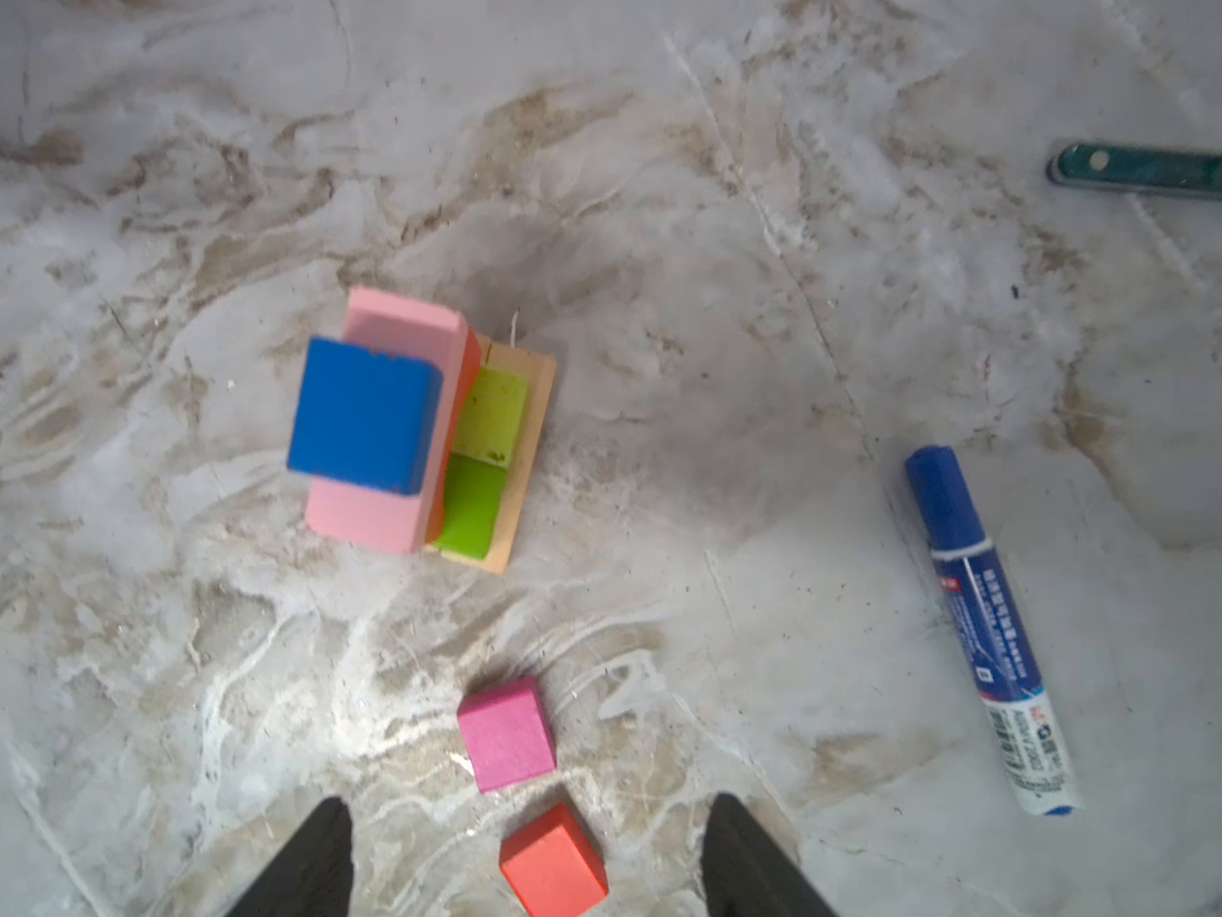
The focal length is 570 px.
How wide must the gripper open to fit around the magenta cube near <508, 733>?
3.1 cm
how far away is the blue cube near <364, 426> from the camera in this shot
13.0 cm
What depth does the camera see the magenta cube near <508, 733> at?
20.8 cm
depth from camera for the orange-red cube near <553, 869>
20.9 cm
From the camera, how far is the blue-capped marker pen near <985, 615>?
19.9 cm
